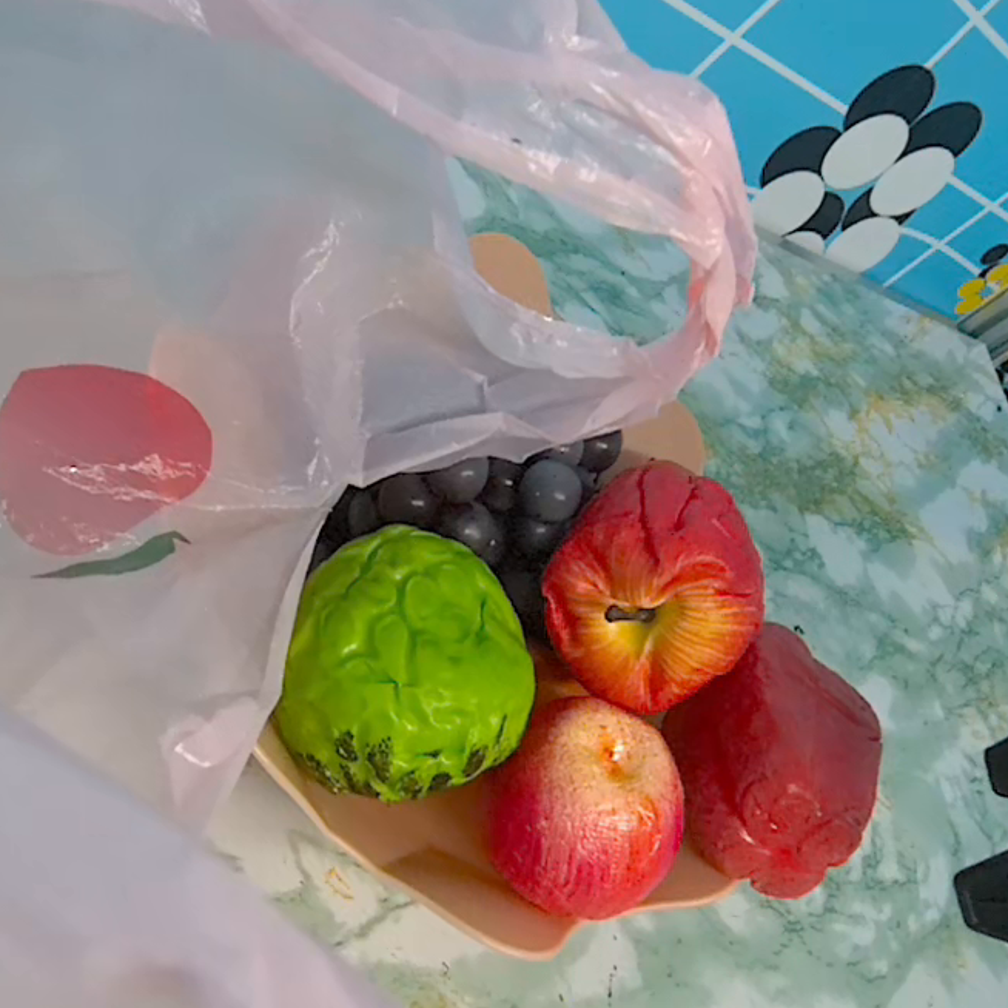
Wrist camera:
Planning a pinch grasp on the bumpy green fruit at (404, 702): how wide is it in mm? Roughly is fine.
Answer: For the bumpy green fruit at (404, 702), the width is 66 mm.
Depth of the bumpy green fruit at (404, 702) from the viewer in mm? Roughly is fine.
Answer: Looking through the camera, the bumpy green fruit at (404, 702) is about 263 mm away.
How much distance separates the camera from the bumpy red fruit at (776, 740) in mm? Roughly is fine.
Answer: The distance between the lens and the bumpy red fruit at (776, 740) is 316 mm.
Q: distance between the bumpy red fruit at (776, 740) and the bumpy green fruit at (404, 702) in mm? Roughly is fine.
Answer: Straight-line distance, the bumpy red fruit at (776, 740) to the bumpy green fruit at (404, 702): 126 mm.
